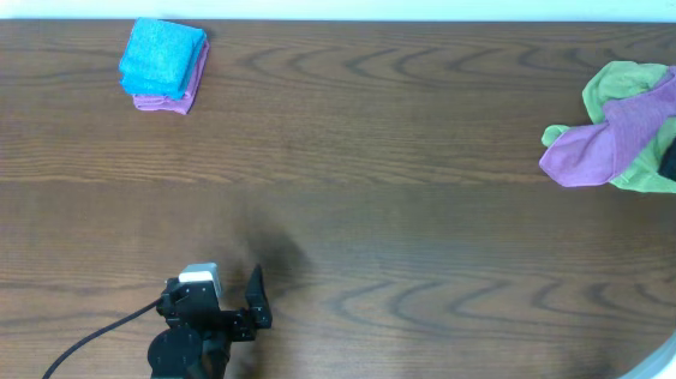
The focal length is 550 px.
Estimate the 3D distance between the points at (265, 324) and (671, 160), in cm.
64.6
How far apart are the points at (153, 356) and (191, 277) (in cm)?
20.0
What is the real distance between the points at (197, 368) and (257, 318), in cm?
14.7
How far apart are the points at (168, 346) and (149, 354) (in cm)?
2.0
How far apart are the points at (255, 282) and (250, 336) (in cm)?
7.1
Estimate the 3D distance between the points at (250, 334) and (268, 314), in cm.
3.4
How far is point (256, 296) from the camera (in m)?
0.707
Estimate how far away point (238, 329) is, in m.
0.714
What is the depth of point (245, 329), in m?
0.714
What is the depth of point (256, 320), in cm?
73.7
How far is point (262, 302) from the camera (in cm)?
71.6
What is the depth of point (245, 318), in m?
0.697
